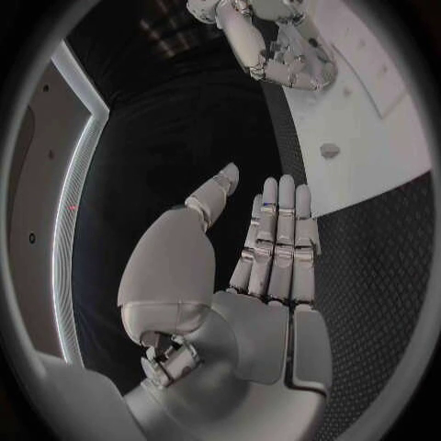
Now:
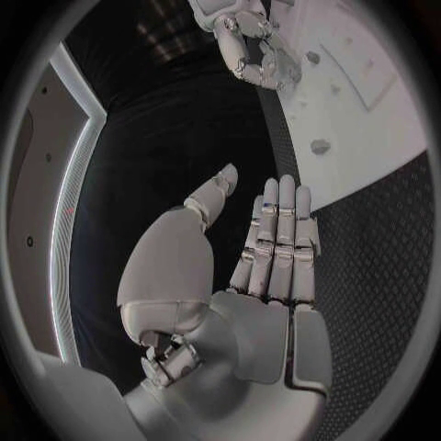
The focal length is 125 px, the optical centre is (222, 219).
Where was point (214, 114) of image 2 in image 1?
[218, 111]
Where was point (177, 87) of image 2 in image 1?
[181, 84]
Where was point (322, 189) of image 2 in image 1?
[330, 195]
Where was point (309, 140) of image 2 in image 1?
[318, 142]
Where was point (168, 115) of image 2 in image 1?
[171, 111]
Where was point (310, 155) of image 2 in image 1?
[319, 159]
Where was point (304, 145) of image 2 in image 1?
[312, 148]
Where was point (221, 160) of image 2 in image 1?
[224, 159]
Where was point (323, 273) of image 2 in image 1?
[328, 280]
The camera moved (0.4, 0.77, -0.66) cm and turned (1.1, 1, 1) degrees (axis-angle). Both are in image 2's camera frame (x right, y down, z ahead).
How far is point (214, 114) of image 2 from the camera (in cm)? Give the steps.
In image 1: (218, 111)
Lens distortion: too large to triangulate
Estimated depth ≈ 74.5 cm
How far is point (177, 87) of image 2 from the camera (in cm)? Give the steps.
In image 1: (181, 84)
Lens distortion: too large to triangulate
Estimated depth ≈ 91.8 cm
